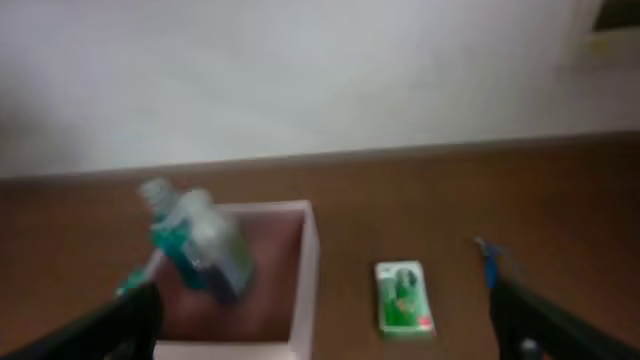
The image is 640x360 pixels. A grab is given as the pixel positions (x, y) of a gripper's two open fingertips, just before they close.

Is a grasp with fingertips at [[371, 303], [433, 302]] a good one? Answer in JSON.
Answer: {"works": true}

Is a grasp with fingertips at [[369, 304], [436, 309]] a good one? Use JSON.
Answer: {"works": true}

